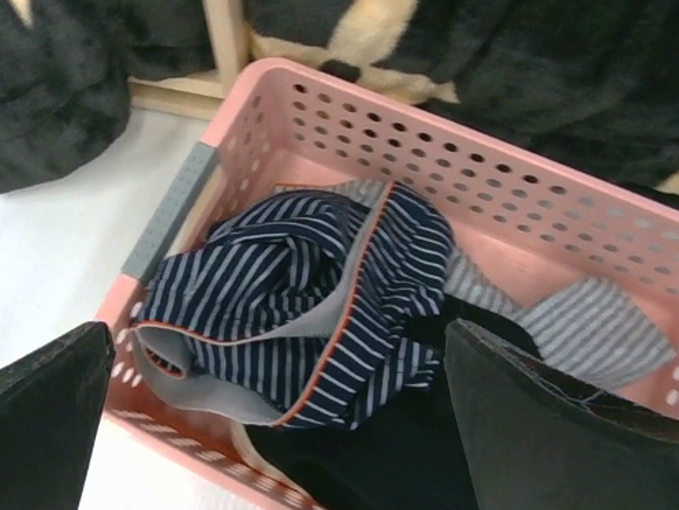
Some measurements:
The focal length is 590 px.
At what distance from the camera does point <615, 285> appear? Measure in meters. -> 0.338m
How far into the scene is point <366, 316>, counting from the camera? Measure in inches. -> 10.4in
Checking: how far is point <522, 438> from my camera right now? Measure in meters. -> 0.105m
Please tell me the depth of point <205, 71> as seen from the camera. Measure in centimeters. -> 35.5cm
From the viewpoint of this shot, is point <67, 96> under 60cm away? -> yes
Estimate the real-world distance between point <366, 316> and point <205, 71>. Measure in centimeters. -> 19.0cm
